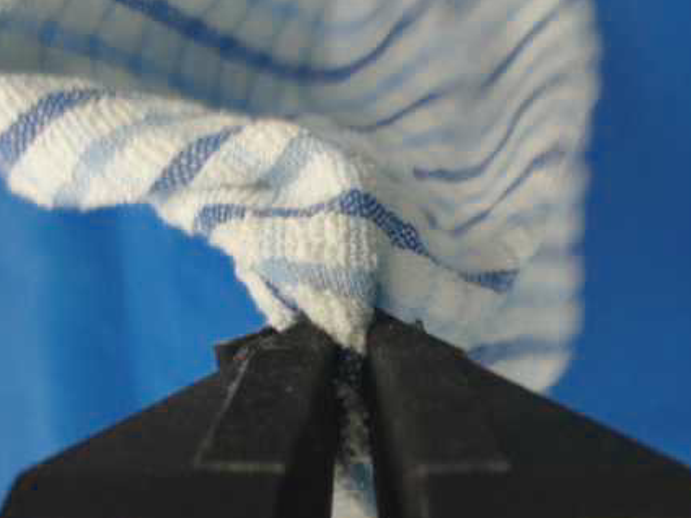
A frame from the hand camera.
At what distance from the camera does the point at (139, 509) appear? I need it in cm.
8.0 centimetres
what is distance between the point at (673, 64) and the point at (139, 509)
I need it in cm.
32.4 centimetres
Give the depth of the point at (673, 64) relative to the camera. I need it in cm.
36.5 centimetres
